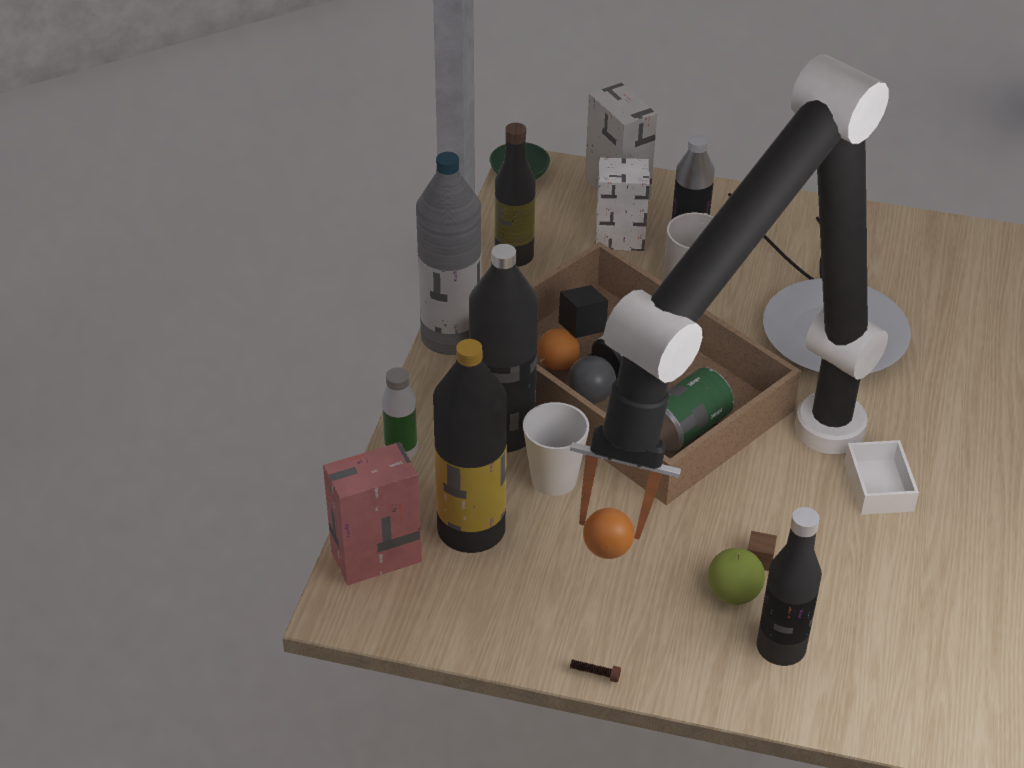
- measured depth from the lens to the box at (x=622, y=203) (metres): 2.53
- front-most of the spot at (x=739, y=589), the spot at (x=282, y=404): spot at (x=739, y=589)
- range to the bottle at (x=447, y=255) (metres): 2.30
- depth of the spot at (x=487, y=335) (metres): 2.14
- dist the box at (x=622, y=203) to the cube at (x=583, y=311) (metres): 0.26
